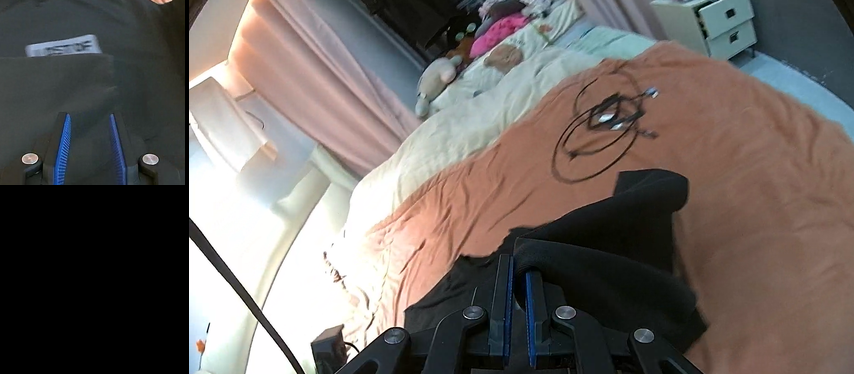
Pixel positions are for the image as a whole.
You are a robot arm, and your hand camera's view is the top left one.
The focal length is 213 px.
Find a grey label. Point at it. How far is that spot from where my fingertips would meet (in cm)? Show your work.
Where the fingertips would meet: pixel (87, 117), depth ≈ 13.1 cm
Grey label: pixel (66, 46), depth ≈ 29.8 cm
Ahead = object depth - fingertip depth = 29.8 - 13.1 = 16.7 cm
Right of the fingertips ≈ -3.0 cm
Down from the fingertips ≈ -5.7 cm
Distance = sqrt(ahead^2 + right^2 + down^2) = sqrt(16.7^2 + (-3.0)^2 + (-5.7)^2) = 17.9 cm
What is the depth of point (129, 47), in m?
0.33
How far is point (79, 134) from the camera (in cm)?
22.9
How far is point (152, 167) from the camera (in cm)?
6.8
